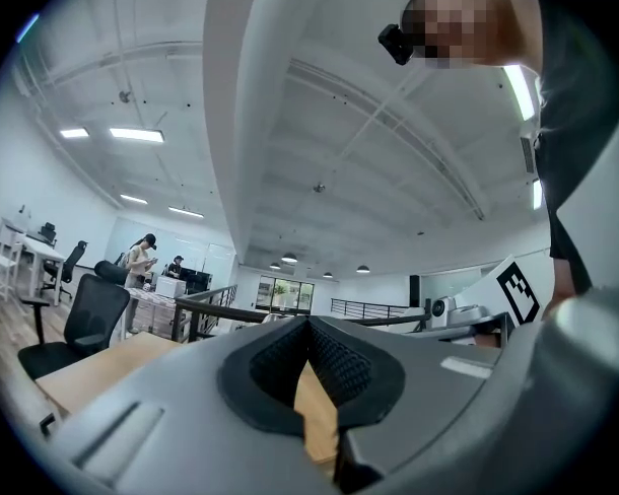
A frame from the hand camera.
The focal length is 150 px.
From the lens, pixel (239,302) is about 6.02 m away.
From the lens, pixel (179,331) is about 0.88 m away.
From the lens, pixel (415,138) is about 1.68 m away.
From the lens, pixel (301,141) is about 2.30 m away.
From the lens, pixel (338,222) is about 4.95 m away.
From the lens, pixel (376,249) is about 6.49 m away.
